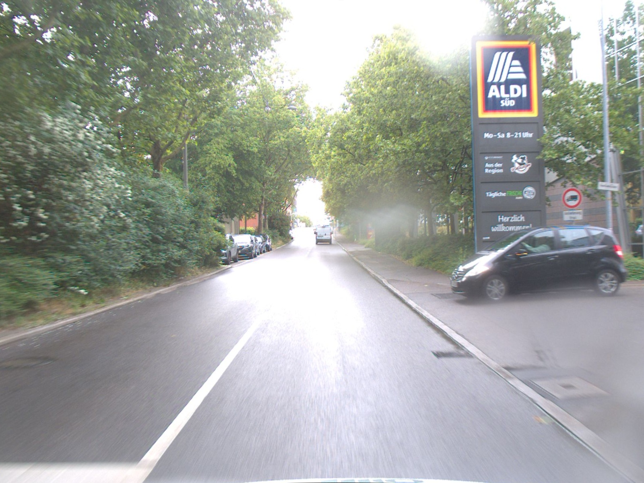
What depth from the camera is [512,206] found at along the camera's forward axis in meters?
21.2

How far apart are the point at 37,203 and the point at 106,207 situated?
8.35 feet

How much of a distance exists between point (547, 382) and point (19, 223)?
930cm

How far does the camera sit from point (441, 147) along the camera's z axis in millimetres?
26111

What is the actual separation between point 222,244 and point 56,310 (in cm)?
1714

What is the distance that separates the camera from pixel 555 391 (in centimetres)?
649

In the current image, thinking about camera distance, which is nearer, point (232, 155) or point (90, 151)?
point (90, 151)

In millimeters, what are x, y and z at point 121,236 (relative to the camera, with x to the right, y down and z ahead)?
(-4732, -122, 15481)

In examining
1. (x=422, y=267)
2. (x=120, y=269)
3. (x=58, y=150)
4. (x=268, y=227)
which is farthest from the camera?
(x=268, y=227)

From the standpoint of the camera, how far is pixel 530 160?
69.6 feet

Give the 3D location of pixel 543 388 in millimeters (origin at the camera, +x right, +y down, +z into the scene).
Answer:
(2266, 1433, 6591)

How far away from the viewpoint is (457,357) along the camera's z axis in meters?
8.42

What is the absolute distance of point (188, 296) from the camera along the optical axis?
17.3 m

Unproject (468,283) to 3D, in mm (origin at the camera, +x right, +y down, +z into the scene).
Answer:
(3199, 875, 14082)

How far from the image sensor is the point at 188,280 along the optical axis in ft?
72.5

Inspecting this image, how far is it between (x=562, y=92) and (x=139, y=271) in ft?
48.2

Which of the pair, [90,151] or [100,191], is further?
[100,191]

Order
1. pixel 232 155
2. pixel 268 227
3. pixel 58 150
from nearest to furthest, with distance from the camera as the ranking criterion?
pixel 58 150 < pixel 232 155 < pixel 268 227

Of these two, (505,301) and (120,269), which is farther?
(120,269)

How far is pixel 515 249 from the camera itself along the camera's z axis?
1395 centimetres

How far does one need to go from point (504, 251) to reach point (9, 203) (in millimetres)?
9914

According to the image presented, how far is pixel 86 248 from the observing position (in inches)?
531

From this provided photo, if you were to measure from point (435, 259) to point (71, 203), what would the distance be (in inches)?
620
